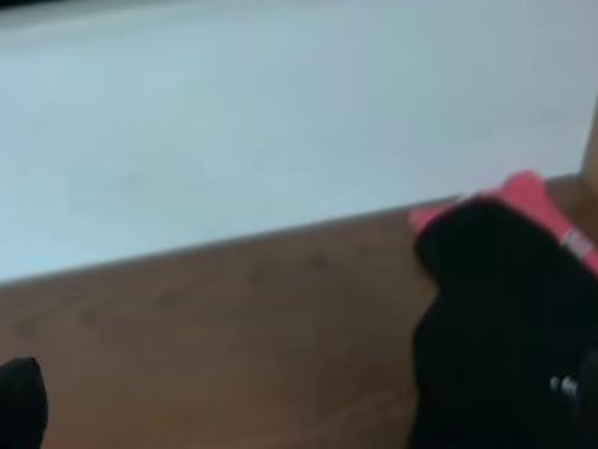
Input: Is the separation between the surface at <72, 411> and the camera under 50cm? Write 1 for yes and 0 for no.
Output: 0
Input: Is the separation between the surface at <82, 413> and the camera under 30cm? Write 1 for yes and 0 for no.
Output: 0
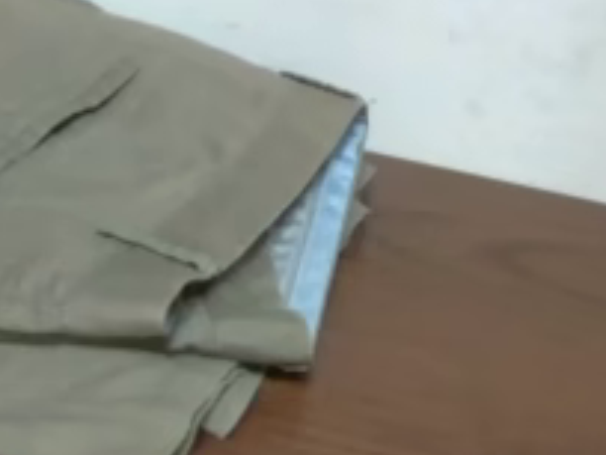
Input: Is the separation between the surface at <467, 239> and the camera under 30cm? Write 1 for yes and 0 for no.
Output: 0
Input: Is the separation between the surface at <470, 284> and the camera under 110cm? Write 1 for yes and 0 for no.
Output: 1
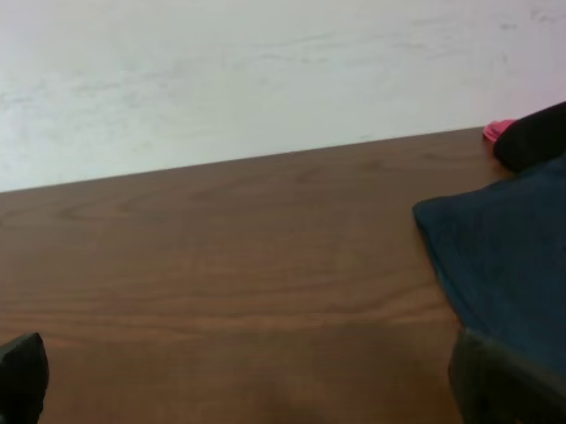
Input: Is the separation between the surface at <47, 201> and the camera under 40cm? Write 1 for yes and 0 for no.
Output: 0
Input: Is the separation between the surface at <346, 342> and the camera under 23cm? Write 1 for yes and 0 for no.
Output: 0
